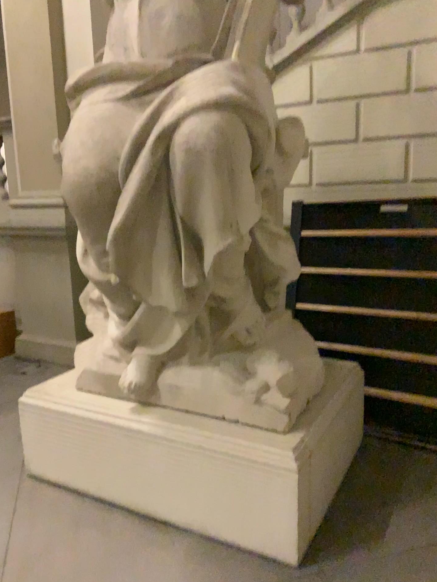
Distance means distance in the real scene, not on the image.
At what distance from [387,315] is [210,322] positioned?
4.30ft

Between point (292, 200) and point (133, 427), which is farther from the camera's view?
point (292, 200)

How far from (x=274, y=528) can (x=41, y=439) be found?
135 centimetres

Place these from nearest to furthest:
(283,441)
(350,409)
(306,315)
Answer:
(283,441) < (350,409) < (306,315)

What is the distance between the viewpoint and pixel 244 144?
1886mm

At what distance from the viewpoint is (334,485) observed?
2.49 meters

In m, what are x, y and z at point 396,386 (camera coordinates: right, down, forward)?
(1.13, 0.61, 3.13)

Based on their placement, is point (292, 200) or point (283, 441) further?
point (292, 200)

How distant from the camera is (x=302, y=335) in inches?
107

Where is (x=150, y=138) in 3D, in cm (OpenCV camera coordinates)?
(-25, -56, 179)

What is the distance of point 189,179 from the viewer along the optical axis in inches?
68.1

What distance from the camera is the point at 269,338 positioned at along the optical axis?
2286 mm

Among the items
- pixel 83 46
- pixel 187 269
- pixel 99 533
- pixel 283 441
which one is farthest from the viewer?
pixel 83 46

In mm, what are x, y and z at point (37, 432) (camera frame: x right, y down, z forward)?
(-980, 765, 2660)

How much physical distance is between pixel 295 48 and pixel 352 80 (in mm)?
493

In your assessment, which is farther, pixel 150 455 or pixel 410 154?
pixel 410 154

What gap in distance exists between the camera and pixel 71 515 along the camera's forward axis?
2381 millimetres

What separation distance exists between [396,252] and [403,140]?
865 mm

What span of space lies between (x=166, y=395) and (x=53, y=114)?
3.04 metres

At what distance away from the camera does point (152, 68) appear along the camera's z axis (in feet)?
7.10

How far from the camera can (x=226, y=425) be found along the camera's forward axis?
86.4 inches

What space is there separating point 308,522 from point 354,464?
30.2 inches

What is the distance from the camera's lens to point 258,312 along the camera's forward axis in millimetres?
2397
